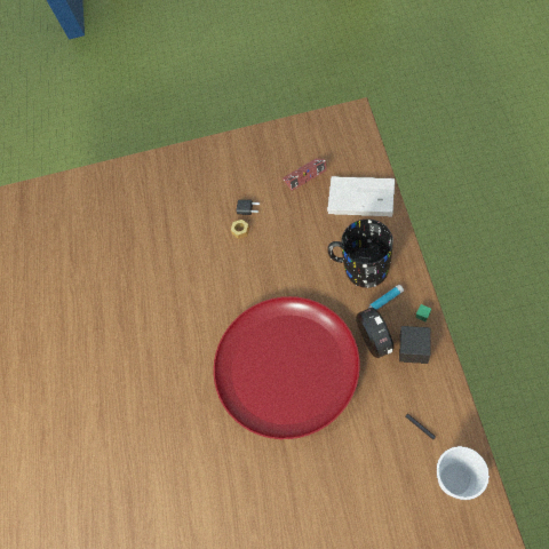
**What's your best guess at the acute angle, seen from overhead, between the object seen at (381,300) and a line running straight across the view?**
~33°

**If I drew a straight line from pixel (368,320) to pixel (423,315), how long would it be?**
~4.8 in

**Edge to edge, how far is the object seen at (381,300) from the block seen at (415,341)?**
~2.4 in

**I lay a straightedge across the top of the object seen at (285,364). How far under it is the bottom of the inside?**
~0.8 in

